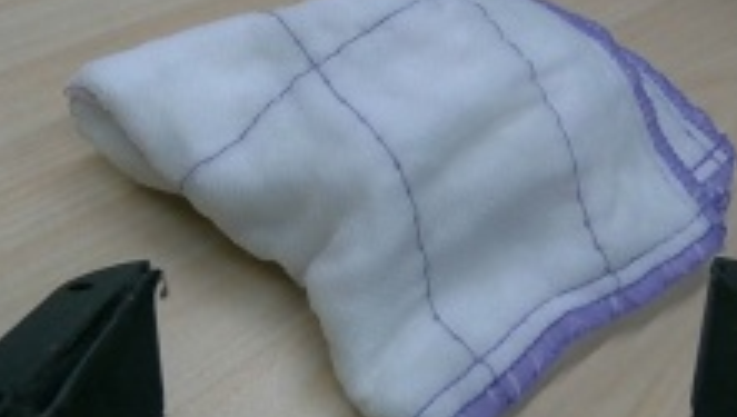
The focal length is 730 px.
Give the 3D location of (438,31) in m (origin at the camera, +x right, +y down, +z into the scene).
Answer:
(0.017, -0.042, 0.175)

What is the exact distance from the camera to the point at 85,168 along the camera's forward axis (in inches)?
7.10

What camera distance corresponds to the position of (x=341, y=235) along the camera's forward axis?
15.4cm

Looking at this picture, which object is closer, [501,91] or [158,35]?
[501,91]

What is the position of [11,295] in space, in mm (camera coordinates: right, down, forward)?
(-76, 19, 154)

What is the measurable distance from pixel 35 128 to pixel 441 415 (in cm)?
12.4

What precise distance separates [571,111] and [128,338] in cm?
12.6

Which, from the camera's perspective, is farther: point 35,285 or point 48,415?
point 35,285

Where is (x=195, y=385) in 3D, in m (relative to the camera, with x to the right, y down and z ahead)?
(-0.036, 0.037, 0.149)

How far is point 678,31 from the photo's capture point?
0.925ft

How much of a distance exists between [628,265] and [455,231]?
0.167 ft

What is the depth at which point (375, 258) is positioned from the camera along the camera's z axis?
15.3cm

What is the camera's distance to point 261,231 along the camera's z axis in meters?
0.159

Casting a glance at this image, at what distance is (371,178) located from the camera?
153 millimetres

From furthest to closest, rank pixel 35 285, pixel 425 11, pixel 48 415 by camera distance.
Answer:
pixel 425 11 > pixel 35 285 > pixel 48 415

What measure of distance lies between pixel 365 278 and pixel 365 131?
0.103 ft

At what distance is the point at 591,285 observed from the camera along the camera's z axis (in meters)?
0.178

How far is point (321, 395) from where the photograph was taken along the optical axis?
15.4cm

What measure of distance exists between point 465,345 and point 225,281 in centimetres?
5.7

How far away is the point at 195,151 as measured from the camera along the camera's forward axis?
15.8cm

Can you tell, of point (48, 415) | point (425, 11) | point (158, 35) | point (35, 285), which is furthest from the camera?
point (158, 35)

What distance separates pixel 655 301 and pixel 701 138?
0.186ft

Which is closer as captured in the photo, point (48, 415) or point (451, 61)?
point (48, 415)
